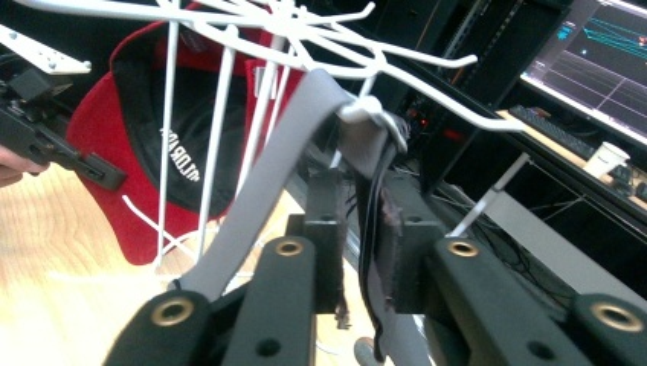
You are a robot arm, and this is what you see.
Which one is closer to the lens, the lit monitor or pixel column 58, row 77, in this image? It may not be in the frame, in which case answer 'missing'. pixel column 58, row 77
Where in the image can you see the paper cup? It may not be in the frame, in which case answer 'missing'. column 606, row 160
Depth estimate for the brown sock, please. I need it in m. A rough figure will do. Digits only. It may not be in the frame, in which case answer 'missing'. missing
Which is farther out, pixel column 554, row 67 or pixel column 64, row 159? pixel column 554, row 67
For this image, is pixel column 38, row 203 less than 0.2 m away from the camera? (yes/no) no
